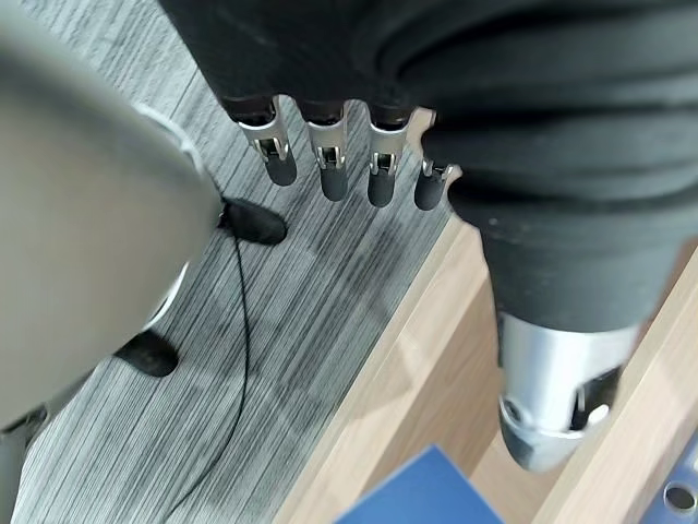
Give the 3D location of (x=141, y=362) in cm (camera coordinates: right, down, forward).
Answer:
(-35.1, 13.4, 56.3)

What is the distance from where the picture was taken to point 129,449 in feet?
1.990

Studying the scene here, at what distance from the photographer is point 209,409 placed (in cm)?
63.5

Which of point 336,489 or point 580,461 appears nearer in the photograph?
point 580,461

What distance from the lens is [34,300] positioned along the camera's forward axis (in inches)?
6.58

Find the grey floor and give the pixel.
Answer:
(295,316)

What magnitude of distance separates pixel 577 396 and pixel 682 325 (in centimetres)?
32.6

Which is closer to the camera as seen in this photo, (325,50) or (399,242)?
(325,50)

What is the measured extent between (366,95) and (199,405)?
2.224 ft

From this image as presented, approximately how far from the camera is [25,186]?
0.143m

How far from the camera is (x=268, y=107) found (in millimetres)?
119

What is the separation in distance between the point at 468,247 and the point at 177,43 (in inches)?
22.94

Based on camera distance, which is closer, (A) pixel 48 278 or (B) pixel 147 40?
(A) pixel 48 278

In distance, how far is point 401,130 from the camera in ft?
0.461

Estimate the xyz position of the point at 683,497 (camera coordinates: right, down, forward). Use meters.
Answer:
(0.299, 0.197, 0.306)

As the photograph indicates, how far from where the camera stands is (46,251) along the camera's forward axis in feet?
0.539

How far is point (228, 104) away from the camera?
0.104 m

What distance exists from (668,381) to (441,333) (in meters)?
0.385
